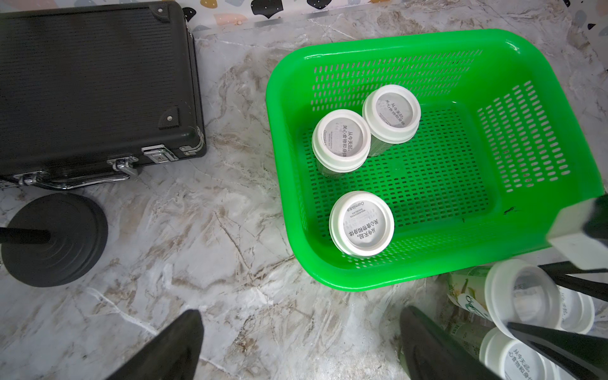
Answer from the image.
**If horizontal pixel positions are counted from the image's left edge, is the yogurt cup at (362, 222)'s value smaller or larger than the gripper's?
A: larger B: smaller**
A

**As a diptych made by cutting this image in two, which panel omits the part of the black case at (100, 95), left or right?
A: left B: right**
B

